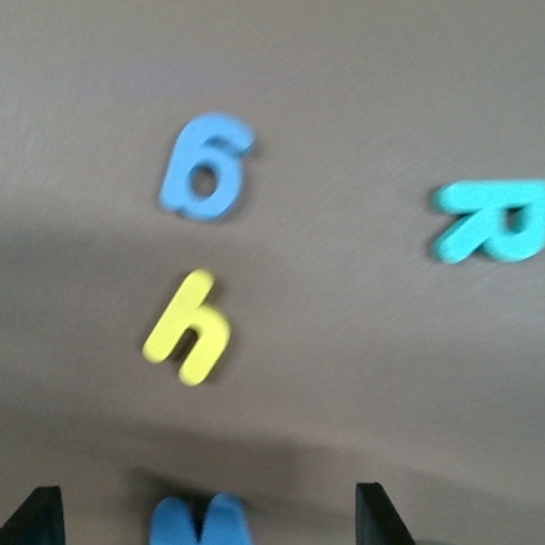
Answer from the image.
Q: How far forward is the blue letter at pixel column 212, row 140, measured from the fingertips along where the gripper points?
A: Close to 0.012 m.
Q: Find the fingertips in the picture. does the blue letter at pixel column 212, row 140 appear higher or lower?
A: In the picture, the blue letter at pixel column 212, row 140 appears higher than the fingertips.
